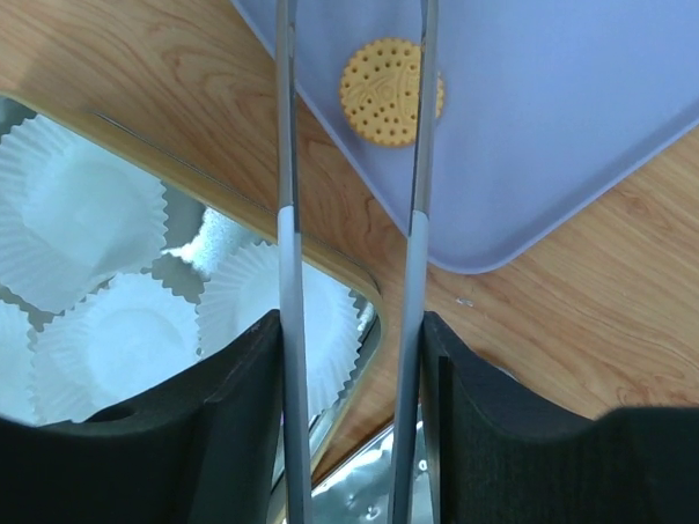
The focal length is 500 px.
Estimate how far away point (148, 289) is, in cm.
22.1
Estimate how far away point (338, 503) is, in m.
0.266
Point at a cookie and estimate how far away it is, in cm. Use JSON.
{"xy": [380, 79], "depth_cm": 22.5}
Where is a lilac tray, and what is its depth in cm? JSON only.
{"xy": [591, 67], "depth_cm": 23.7}
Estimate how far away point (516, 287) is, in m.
0.255
